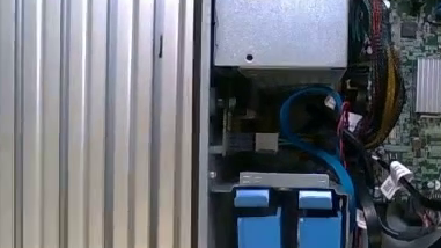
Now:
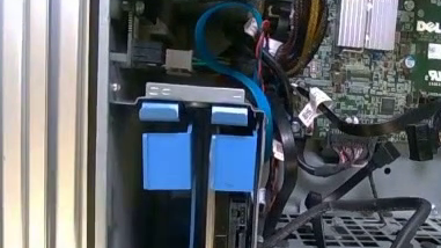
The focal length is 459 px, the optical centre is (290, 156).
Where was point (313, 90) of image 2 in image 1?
[393, 164]
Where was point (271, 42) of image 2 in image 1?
[350, 116]
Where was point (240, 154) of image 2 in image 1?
[326, 234]
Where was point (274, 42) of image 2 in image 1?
[354, 115]
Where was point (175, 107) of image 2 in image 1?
[265, 193]
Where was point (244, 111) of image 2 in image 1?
[328, 195]
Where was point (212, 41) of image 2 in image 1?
[295, 119]
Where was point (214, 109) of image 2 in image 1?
[301, 194]
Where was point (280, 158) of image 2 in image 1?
[363, 226]
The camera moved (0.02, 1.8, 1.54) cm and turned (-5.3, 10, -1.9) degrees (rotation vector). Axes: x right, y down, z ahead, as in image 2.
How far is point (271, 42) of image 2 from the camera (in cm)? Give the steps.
Same point in image 1: (350, 116)
Lens distortion: small
Corrected for the turn = (350, 116) rotated by (5.3, -10, 1.9) degrees = (272, 74)
Disparity in y = 74 − 42 = 32 px
Pixels from centre = 74 − 156 = -82 px
Depth = (focal length × move down − pixels from centre × move ahead) ÷ disparity = (459 × 1.8 − (-82) × 1.54) ÷ 32 = (826.2 − (-126.28)) ÷ 32 = 952.48 ÷ 32 = 29.8 cm
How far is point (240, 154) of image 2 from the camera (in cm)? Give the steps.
Same point in image 1: (326, 234)
Lens distortion: small
Corrected for the turn = (326, 234) rotated by (5.3, -10, 1.9) degrees = (244, 191)
Disparity in y = 191 − 154 = 37 px
Pixels from centre = 191 − 156 = 35 px
Depth = (focal length × move down − pixels from centre × move ahead) ÷ disparity = (459 × 1.8 − 35 × 1.54) ÷ 37 = (826.2 − 53.9) ÷ 37 = 772.3 ÷ 37 = 20.9 cm
